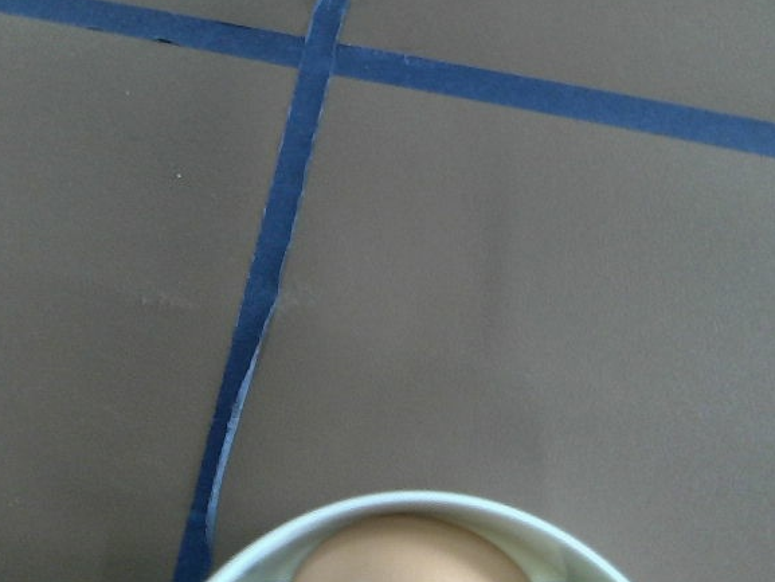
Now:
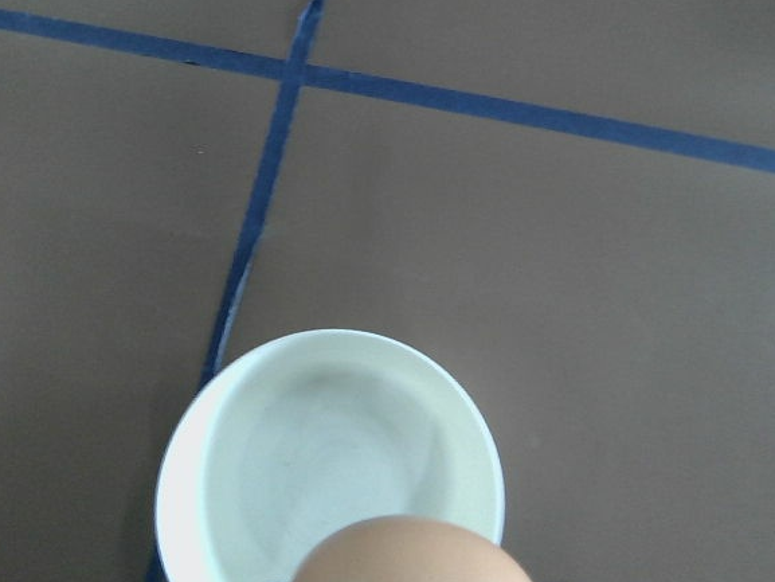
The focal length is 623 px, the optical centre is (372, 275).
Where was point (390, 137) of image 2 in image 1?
[468, 154]
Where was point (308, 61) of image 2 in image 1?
[339, 38]
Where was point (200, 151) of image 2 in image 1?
[180, 175]
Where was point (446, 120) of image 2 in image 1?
[553, 127]
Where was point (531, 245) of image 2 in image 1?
[688, 318]
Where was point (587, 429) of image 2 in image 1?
out of view
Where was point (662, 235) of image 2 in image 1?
out of view
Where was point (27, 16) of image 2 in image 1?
out of view
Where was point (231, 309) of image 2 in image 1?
[230, 420]
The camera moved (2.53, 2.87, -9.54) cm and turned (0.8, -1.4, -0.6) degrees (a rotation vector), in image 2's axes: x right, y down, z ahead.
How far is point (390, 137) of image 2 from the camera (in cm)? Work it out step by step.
In image 1: (468, 154)
Lens distortion: small
With the camera's turn undone = (468, 154) rotated by (-0.8, 1.4, 0.6) degrees = (485, 164)
Disparity in x = 485 − 390 = 95 px
Pixels from centre = 485 − 372 = 113 px
Depth = (focal length × move right − pixels from centre × move ahead) / disparity = (623 × 2.53 − 113 × (-9.54)) / 95 = (1576.19 − (-1078.02)) / 95 = 2654.21 / 95 = 27.9 cm
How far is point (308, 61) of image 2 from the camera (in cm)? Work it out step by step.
In image 1: (339, 38)
Lens distortion: small
With the camera's turn undone = (339, 38) rotated by (-0.8, 1.4, 0.6) degrees = (357, 48)
Disparity in x = 357 − 308 = 49 px
Pixels from centre = 357 − 372 = -15 px
Depth = (focal length × move right − pixels from centre × move ahead) / disparity = (623 × 2.53 − (-15) × (-9.54)) / 49 = (1576.19 − 143.1) / 49 = 1433.09 / 49 = 29.2 cm
